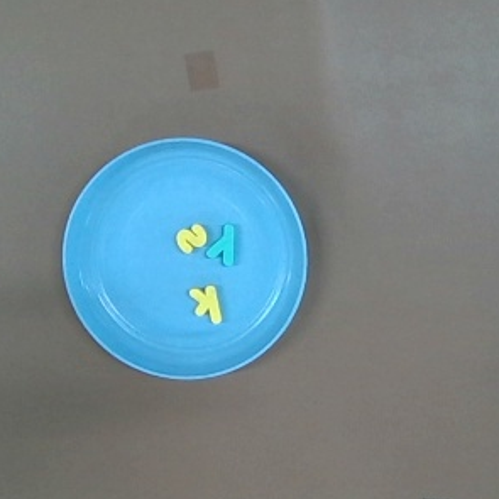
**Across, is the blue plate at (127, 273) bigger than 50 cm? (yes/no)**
no

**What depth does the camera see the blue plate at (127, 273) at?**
roughly 55.1 cm

